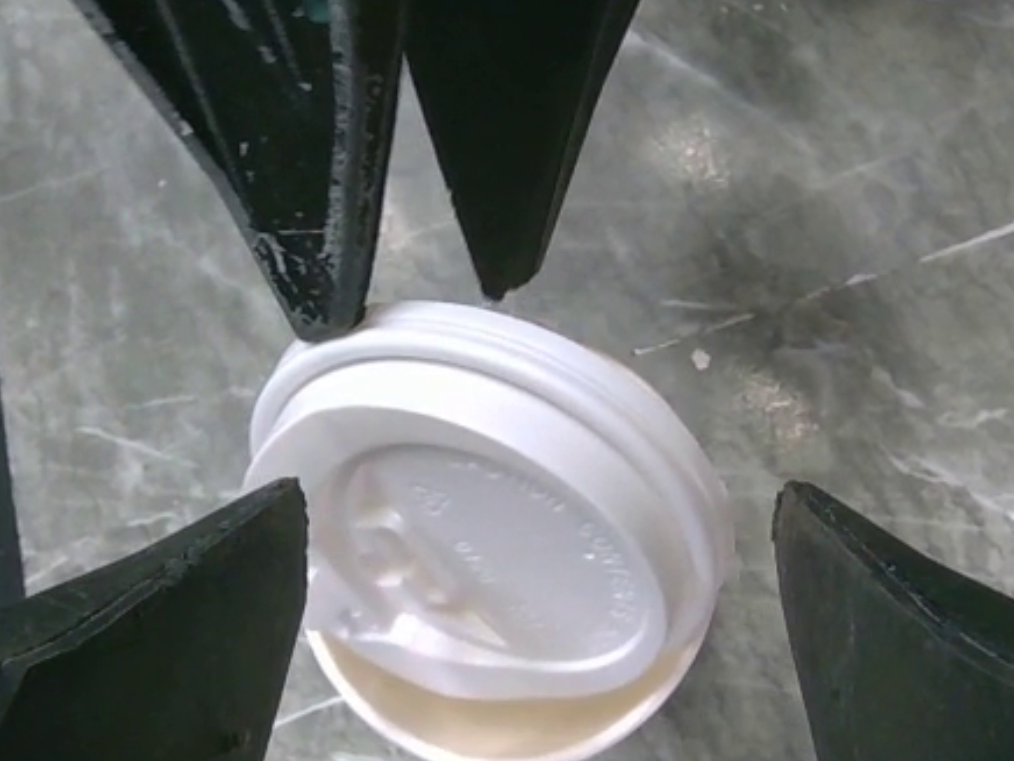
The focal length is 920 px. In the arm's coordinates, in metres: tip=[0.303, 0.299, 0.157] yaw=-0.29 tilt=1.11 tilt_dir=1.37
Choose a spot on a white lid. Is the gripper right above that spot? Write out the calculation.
White lid: at (522, 534)
Where the gripper would land: (540, 503)
Error right in the image ≈ -0.003 m
Error up in the image ≈ -0.005 m
Image right, in the arm's axes = (cos(yaw), sin(yaw)) = (cos(-0.29), sin(-0.29)) = (0.958, -0.286)
Image up, in the arm's axes = (-sin(yaw), cos(yaw)) = (0.286, 0.958)
Move = error right · image right + error up · image up = -0.003 · (0.958, -0.286) + (-0.005) · (0.286, 0.958) = (-0.004, -0.004) m
Goal = tip + move = (0.303, 0.299) + (-0.004, -0.004) = (0.299, 0.295) m
Length of the move = √((-0.004)² + (-0.004)²) = 0.006 m
Lined up (within 0.02 m)? 0.006 < 0.02, so yes
